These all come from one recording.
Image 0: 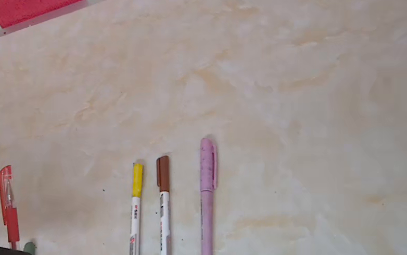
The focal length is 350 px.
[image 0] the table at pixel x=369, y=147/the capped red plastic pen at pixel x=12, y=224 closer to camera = The capped red plastic pen
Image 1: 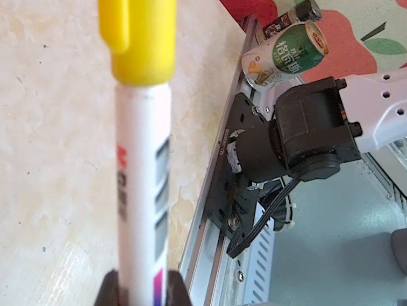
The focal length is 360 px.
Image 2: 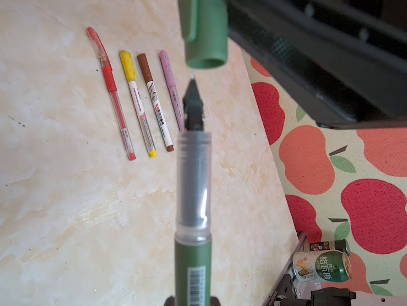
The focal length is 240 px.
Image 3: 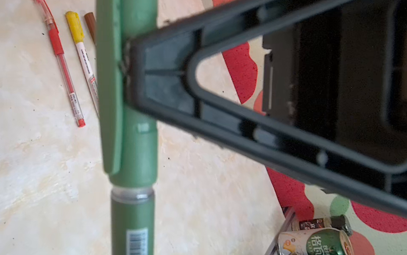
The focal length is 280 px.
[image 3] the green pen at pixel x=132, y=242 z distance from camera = 7 cm
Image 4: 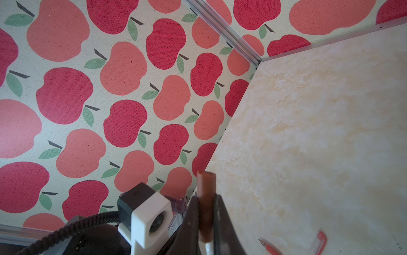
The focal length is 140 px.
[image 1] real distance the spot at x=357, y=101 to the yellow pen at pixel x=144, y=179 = 36 cm
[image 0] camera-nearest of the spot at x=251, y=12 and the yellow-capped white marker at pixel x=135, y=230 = The yellow-capped white marker at pixel x=135, y=230
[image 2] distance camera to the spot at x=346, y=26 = 7 cm
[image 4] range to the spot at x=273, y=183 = 36 cm
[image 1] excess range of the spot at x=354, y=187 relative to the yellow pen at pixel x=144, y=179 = 69 cm
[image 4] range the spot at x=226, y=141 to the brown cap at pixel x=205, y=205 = 54 cm
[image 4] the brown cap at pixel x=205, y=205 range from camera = 9 cm
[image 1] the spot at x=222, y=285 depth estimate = 41 cm
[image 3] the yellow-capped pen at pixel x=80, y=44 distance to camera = 33 cm
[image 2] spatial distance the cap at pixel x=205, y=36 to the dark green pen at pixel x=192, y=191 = 4 cm
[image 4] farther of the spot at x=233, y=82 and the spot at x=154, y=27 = The spot at x=233, y=82
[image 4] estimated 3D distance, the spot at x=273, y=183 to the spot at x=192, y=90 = 46 cm
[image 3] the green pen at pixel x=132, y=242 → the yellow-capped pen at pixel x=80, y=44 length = 32 cm
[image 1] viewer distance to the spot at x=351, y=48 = 69 cm
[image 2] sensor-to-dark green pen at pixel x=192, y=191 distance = 7 cm
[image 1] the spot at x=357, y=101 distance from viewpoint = 38 cm
